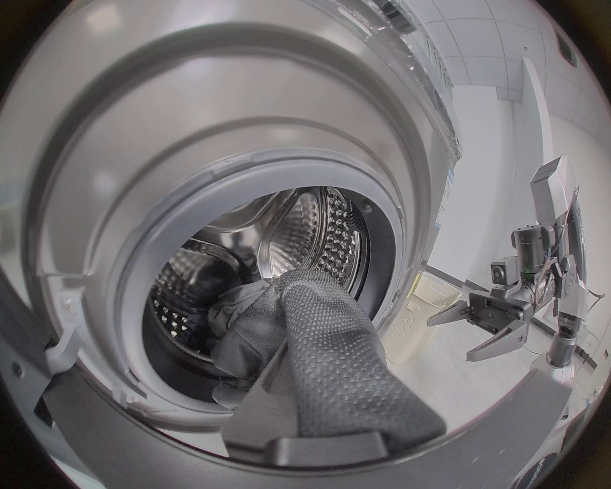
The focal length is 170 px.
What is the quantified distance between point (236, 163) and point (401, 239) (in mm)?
177

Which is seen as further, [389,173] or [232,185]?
[389,173]

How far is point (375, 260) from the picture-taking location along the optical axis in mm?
235

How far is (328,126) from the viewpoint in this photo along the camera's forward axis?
0.084 metres

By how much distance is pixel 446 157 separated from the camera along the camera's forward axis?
7.89 inches

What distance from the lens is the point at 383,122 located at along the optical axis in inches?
3.97

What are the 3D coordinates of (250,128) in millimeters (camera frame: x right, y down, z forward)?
(-24, -52, 63)

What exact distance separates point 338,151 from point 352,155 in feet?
0.039

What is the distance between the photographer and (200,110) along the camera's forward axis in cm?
4.8

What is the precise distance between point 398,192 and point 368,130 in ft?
0.244

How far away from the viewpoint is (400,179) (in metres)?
0.141

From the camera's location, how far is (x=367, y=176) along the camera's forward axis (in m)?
0.106

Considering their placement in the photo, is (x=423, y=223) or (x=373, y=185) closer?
(x=373, y=185)

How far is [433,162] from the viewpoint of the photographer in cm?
18.1

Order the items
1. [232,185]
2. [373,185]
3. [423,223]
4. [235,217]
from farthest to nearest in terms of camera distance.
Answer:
1. [235,217]
2. [423,223]
3. [373,185]
4. [232,185]

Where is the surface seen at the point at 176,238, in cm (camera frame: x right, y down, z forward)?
(-5.5, -0.2, 6.1)

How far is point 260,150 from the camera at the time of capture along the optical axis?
0.225 feet

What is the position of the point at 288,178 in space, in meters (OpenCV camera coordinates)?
(-0.008, -0.032, 0.078)

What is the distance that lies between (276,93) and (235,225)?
32.4 cm

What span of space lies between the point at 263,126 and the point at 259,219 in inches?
12.63

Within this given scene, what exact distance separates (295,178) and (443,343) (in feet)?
4.099

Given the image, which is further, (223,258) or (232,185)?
(223,258)

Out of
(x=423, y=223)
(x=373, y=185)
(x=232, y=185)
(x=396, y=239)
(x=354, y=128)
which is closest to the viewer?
(x=232, y=185)
